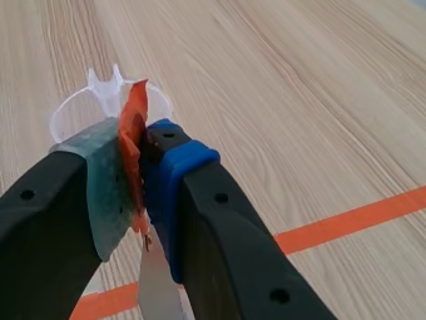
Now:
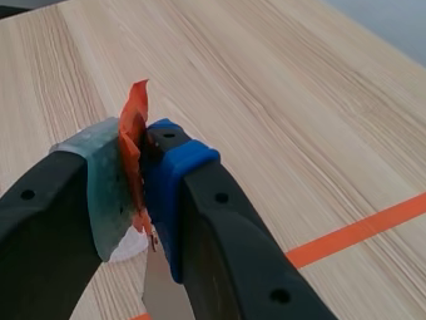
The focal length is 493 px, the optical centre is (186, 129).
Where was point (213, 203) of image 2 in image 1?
on the gripper
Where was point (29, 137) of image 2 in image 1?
[34, 82]
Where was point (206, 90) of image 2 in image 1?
[230, 48]
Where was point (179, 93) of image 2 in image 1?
[201, 49]
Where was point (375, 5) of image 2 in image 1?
out of view
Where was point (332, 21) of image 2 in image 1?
out of view
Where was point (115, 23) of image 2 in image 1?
out of view
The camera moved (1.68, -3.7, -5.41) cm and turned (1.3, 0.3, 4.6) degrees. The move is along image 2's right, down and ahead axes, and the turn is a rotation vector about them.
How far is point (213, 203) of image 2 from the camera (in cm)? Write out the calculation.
In image 1: it moves with the camera, so can't triangulate
Depth by eye ≈ 8.8 cm
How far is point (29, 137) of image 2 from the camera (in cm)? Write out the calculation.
In image 1: (34, 82)
Lens distortion: small
With the camera's turn undone = (34, 82) rotated by (-1.3, -0.3, -4.6) degrees = (29, 106)
Parallax in y = 106 − 137 = -31 px
Pixels from centre = 106 − 129 = -23 px
Depth = (focal length × move down − pixels from centre × move ahead) / parallax = (493 × (-3.7) − (-23) × (-5.41)) / (-31) = (-1824.1 − 124.43) / (-31) = -1948.53 / (-31) = 62.9 cm
